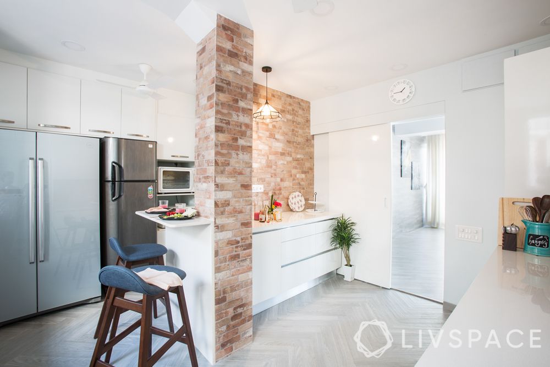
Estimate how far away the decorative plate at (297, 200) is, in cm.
379.5
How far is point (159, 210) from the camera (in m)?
2.299
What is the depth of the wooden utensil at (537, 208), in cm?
156.2
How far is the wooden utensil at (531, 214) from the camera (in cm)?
161.4
